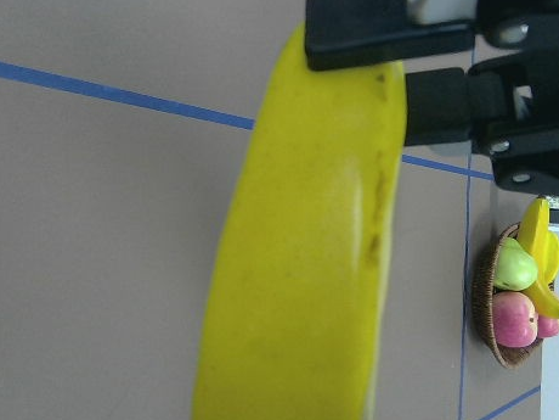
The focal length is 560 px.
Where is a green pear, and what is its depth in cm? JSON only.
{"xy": [517, 268], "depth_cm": 87.0}
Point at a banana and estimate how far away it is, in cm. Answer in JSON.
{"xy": [298, 280], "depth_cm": 12.0}
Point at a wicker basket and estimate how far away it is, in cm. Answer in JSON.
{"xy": [509, 357], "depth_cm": 91.2}
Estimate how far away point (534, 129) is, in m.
0.149
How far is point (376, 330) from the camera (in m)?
0.121
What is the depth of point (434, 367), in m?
0.796
